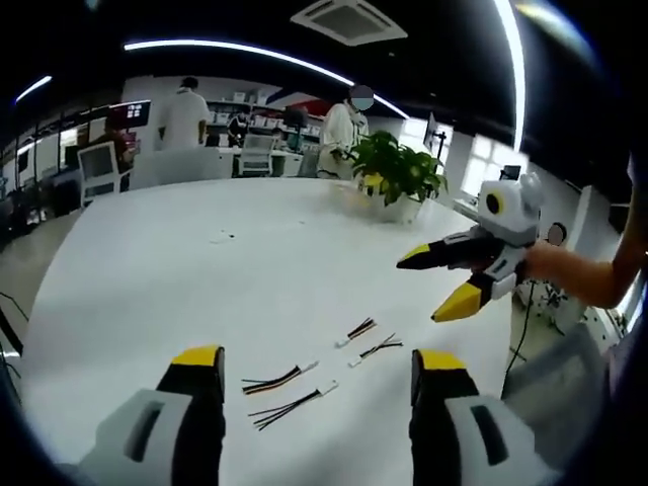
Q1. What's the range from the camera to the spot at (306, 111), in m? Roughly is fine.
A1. 3.87 meters

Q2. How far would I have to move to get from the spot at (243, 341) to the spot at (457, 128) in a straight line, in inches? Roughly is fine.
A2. 235 inches

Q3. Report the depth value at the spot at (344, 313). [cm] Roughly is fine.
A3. 31 centimeters

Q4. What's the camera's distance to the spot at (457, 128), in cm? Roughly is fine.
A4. 391 centimeters

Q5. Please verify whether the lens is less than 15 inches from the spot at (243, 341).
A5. yes

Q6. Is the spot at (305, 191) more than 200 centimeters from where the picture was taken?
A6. no

